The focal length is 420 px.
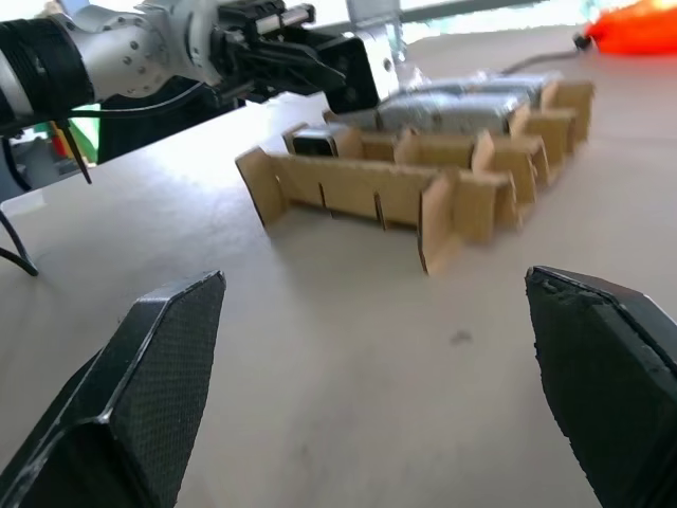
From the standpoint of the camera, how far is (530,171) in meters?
0.226

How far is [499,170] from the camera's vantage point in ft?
0.755

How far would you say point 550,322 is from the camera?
0.286 feet

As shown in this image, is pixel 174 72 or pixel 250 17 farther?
pixel 174 72

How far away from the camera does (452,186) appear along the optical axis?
8.10 inches

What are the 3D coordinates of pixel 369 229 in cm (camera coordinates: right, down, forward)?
(2.3, -1.5, 26.3)

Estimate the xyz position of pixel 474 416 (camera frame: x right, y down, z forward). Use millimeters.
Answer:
(47, 55, 140)

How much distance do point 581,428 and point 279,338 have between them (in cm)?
13.9

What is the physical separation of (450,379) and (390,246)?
10.1cm

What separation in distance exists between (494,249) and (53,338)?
0.822 ft

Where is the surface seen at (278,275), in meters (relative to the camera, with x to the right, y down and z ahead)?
(-0.032, 0.013, 0.242)

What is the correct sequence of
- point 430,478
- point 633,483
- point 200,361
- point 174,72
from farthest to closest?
point 174,72 → point 430,478 → point 200,361 → point 633,483

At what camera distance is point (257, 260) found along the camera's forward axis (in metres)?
0.261

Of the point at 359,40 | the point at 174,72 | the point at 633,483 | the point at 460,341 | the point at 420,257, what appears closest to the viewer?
the point at 633,483

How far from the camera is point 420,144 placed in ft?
0.847

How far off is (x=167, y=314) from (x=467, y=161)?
21.0cm

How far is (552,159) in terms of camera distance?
0.847 feet

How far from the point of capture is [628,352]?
63 mm

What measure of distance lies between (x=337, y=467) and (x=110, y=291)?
7.94 inches

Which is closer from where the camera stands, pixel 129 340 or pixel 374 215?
pixel 129 340

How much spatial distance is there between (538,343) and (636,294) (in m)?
0.026

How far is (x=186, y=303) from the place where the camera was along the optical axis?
8.0 centimetres

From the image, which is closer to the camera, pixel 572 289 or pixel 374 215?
pixel 572 289
